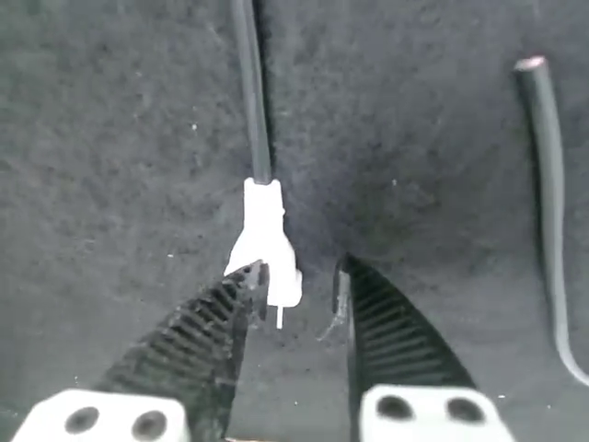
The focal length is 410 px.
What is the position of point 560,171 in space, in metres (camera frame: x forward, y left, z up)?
(0.099, -0.061, 0.012)

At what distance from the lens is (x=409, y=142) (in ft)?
0.330

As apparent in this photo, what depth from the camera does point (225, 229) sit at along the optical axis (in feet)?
0.408

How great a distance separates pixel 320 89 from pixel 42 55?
6.3 centimetres

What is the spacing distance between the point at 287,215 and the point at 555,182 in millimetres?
68

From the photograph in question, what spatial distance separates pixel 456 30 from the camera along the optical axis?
0.083 metres

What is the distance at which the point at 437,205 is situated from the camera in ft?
0.367

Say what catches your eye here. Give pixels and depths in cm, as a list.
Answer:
- white two-prong plug (264, 243): 12.5 cm

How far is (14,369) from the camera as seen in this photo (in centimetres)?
19.2

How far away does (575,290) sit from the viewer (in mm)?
125

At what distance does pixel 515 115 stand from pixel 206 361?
8.8cm

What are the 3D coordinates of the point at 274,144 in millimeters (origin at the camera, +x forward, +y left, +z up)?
(104, 7, 19)

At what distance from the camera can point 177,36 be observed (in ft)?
0.294

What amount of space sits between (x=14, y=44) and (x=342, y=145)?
0.254 ft

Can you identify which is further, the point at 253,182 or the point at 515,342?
the point at 515,342

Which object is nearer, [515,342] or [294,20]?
[294,20]

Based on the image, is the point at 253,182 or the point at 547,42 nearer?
the point at 547,42

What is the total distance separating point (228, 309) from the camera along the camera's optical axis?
106 mm
